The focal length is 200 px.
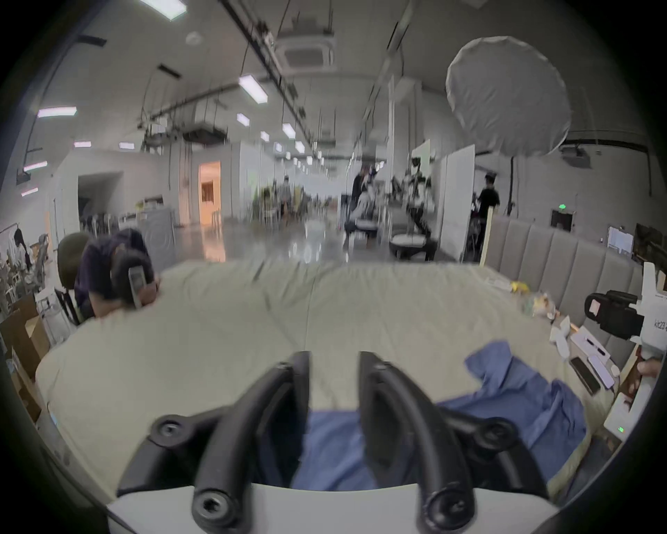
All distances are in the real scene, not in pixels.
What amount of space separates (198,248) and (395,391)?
14.241 feet

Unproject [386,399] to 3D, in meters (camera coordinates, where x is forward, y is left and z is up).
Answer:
(0.069, -0.022, -0.055)

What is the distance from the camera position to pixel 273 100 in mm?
4808

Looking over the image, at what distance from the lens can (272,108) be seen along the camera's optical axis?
5.201m

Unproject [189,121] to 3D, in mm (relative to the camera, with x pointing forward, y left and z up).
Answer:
(4297, 4888, 4970)

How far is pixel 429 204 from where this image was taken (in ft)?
11.442

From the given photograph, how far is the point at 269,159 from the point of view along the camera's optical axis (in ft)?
21.612

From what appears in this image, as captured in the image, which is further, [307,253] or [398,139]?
[398,139]

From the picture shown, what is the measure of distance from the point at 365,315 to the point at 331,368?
0.234 meters

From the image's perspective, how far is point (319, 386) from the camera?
13.39 inches

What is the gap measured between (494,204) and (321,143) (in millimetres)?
6111

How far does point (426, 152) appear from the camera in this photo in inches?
128.93

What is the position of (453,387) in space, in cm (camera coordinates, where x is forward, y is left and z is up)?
(31.5, -25.1, -25.1)

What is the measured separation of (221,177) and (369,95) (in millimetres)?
5850

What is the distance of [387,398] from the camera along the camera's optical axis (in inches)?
2.69

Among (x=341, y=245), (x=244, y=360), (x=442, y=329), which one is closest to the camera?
(x=244, y=360)

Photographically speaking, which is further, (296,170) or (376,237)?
(296,170)

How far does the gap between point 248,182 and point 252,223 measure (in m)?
1.785

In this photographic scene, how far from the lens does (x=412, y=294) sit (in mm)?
724

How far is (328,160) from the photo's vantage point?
667.5 cm

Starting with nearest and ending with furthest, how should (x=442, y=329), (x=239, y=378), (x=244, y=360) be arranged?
(x=239, y=378) → (x=244, y=360) → (x=442, y=329)

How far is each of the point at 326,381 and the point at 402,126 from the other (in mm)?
6714

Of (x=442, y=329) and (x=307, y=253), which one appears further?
(x=307, y=253)
